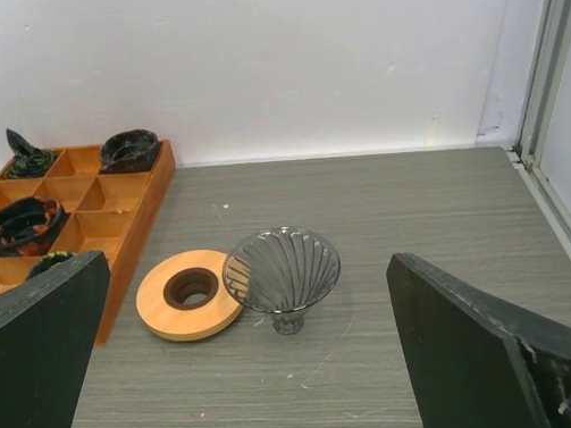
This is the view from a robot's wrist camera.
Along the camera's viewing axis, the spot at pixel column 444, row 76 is 0.696m out.
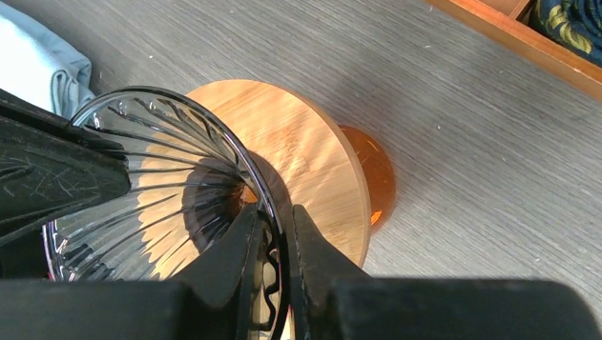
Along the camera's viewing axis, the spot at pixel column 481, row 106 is 0.268m out.
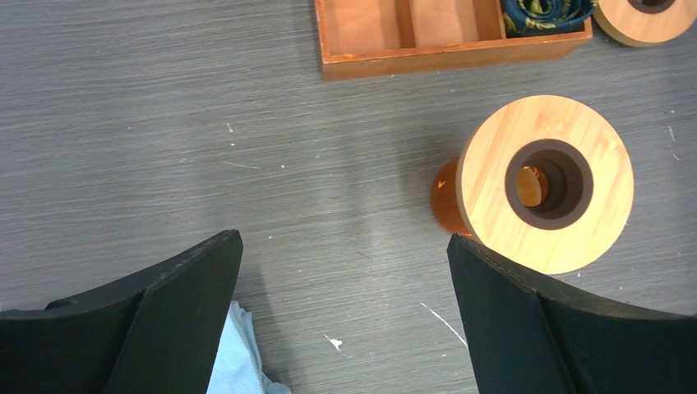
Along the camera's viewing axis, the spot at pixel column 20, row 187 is 0.349m out.
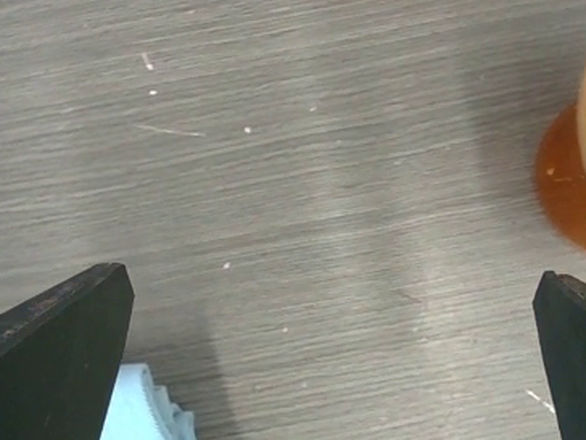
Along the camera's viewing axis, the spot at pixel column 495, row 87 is 0.366m out.
